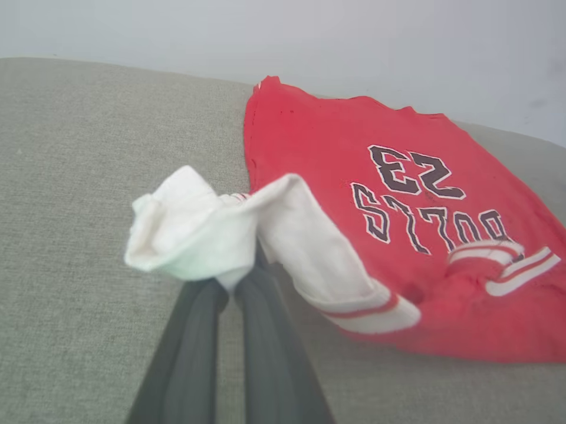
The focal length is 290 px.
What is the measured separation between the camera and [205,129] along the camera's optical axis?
293 millimetres

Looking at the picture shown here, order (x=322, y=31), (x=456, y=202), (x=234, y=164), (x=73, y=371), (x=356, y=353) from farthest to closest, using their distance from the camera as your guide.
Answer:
(x=322, y=31) → (x=456, y=202) → (x=234, y=164) → (x=356, y=353) → (x=73, y=371)

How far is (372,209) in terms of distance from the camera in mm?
264

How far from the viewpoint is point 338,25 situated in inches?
22.28

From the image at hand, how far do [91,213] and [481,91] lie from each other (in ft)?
2.78

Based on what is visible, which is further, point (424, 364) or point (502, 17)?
point (502, 17)

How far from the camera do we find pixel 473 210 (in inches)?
12.04

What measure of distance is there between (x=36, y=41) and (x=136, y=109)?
0.46 metres

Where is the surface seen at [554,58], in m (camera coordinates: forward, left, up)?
(0.680, -0.609, 0.345)

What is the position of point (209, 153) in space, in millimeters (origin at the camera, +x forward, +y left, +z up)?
(265, 69, 55)

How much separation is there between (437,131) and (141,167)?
406 mm

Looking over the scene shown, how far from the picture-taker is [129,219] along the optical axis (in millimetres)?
195

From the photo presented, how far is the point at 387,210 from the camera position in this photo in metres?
0.27

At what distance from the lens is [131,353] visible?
14.9cm

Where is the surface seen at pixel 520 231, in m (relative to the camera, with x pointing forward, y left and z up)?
(0.303, -0.228, -0.019)

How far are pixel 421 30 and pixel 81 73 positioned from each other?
628 millimetres

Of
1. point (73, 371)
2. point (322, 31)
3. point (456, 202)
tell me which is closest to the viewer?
point (73, 371)

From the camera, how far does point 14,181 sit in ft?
0.62

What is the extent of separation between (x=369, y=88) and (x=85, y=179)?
63.0cm

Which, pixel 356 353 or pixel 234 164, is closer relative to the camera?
pixel 356 353

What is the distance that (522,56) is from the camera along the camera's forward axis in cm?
66.8

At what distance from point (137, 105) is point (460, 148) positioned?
41.2 cm

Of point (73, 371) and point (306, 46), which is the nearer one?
point (73, 371)
